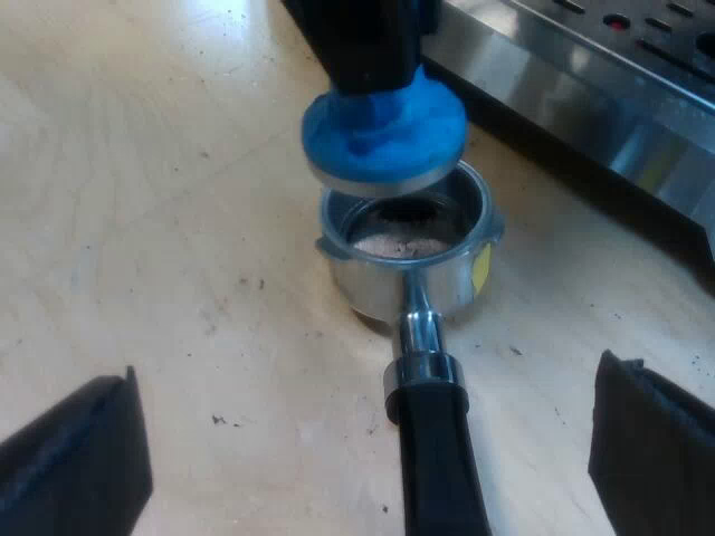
**Depth estimate for the wooden bench at column 168, row 168, please. (Unit: m)**
around 0.296 meters

**in the picture how much farther away the pale ground coffee at column 397, row 242 is than the metal holder at column 413, row 279
(Unit: m)**
around 0.036 meters

**Farther one, the surface at column 261, row 171 or the espresso machine at column 603, row 89?**
the surface at column 261, row 171

**What depth would a depth sensor at the camera report for the surface at column 469, row 207? (Unit: m)**
around 0.241 meters

**What distance separates the surface at column 261, row 171 from the espresso machine at column 603, row 89? (Unit: m)**
around 0.141 meters

**When you look at this photo, can you tell me which of the two, the surface at column 478, row 158 or the surface at column 310, row 308, is positioned farther away from the camera that took it?**
the surface at column 478, row 158

